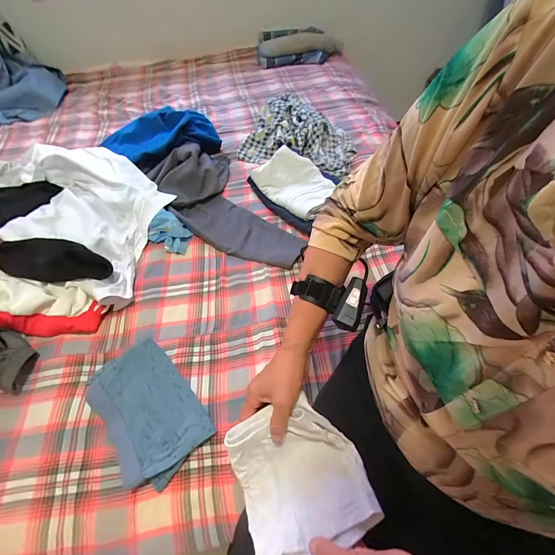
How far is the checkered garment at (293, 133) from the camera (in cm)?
89.9
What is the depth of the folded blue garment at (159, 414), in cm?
47.7
